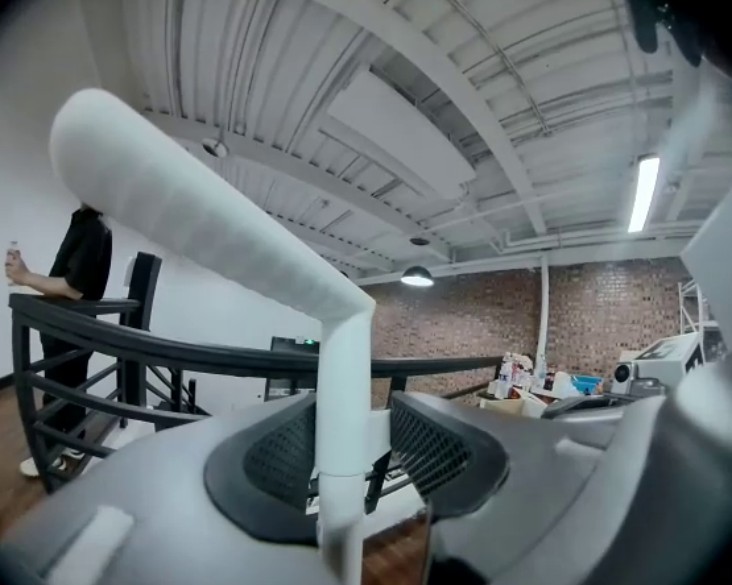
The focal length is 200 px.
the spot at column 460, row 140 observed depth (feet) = 5
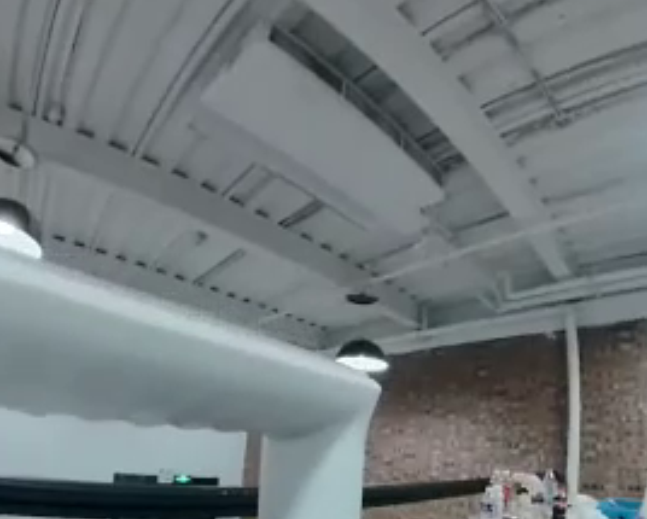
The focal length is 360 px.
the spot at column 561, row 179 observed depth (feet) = 8
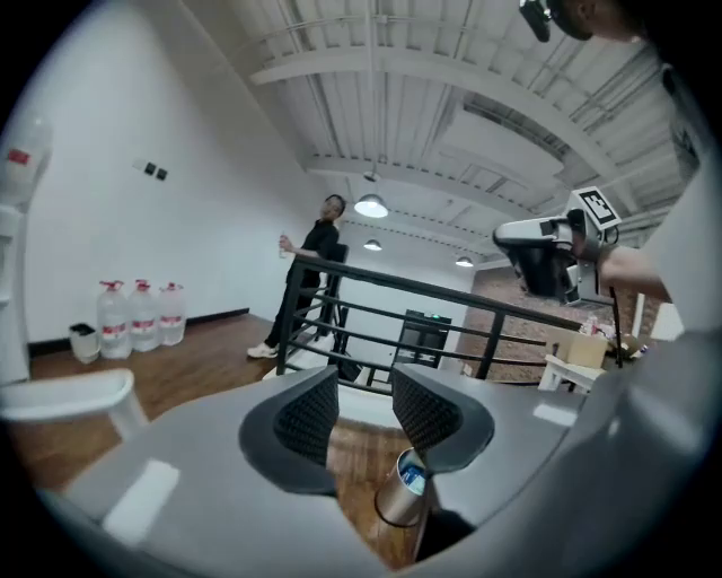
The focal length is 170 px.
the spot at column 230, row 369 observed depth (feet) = 3
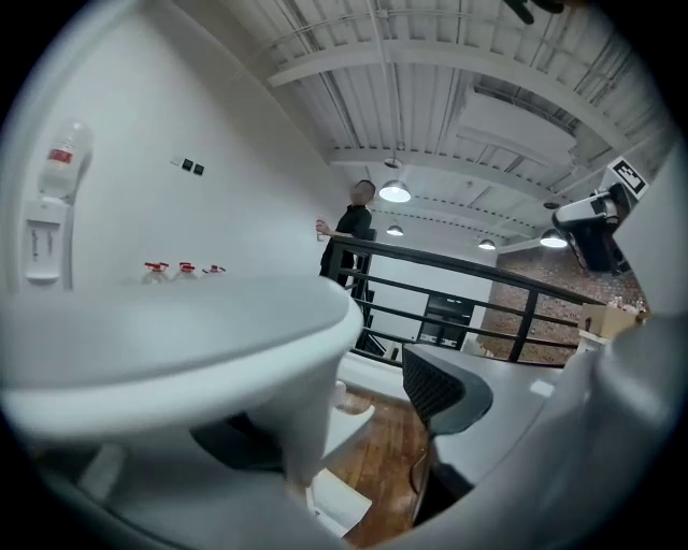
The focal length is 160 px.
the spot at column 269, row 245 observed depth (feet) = 7
